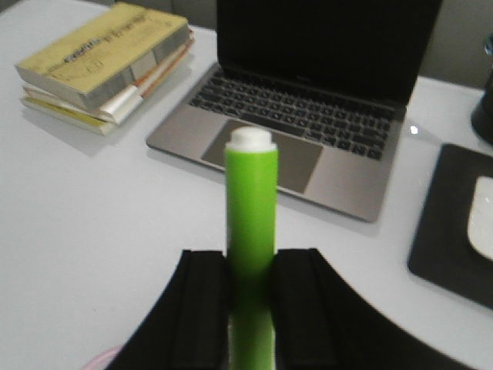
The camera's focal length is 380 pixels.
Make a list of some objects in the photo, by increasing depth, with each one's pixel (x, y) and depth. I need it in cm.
- black object: [186, 327]; 8.2 cm
- black object: [321, 323]; 8.5 cm
- white computer mouse: [480, 229]; 38.9 cm
- black mouse pad: [442, 254]; 39.2 cm
- book: [115, 110]; 50.5 cm
- black object: [481, 119]; 50.7 cm
- black object: [374, 50]; 50.9 cm
- book: [86, 67]; 51.2 cm
- book: [91, 123]; 51.6 cm
- black object: [323, 118]; 52.4 cm
- silver laptop: [333, 82]; 56.0 cm

